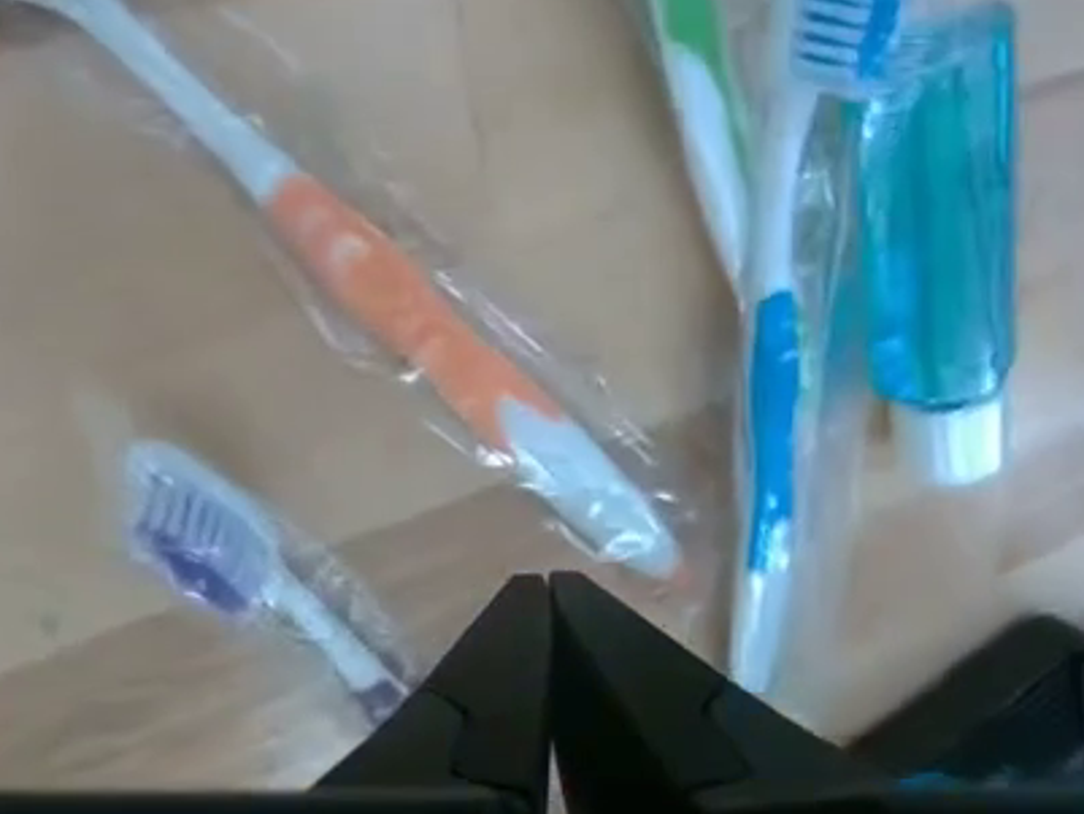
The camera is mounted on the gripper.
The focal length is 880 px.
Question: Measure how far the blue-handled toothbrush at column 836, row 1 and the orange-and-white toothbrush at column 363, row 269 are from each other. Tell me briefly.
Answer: Approximately 3.0 inches.

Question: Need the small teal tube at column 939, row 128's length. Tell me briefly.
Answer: My estimate is 3.5 inches.

